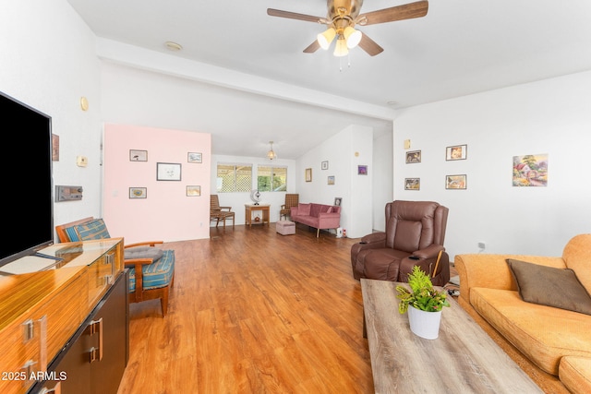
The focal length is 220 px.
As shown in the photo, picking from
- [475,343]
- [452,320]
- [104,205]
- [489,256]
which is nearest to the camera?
[475,343]

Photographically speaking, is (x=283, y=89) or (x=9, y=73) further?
(x=283, y=89)

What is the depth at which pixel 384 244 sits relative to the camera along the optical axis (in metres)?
2.97

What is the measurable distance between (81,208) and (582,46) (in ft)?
17.7

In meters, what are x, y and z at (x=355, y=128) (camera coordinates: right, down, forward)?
(1.52, -1.72, 5.45)

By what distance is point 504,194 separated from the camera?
333 cm

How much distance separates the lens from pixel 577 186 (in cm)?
278

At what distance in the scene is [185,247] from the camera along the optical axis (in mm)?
4445

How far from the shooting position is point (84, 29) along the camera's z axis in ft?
7.14

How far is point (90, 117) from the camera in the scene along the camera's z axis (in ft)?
7.29

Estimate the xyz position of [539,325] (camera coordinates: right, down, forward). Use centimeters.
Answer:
(143, 75, 127)

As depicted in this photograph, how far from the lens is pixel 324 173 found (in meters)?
6.45

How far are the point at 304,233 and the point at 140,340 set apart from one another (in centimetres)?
451

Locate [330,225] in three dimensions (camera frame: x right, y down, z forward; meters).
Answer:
(0.89, 0.73, 5.56)

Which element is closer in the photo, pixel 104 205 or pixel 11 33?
pixel 11 33

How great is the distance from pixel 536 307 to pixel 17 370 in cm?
253

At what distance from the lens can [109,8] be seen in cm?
200

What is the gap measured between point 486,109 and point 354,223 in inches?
128

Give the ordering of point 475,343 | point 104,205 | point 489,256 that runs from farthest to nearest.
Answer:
point 104,205
point 489,256
point 475,343

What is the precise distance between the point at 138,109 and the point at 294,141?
145 inches

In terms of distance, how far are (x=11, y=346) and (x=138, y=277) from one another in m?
1.57

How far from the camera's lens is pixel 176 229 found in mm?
4980
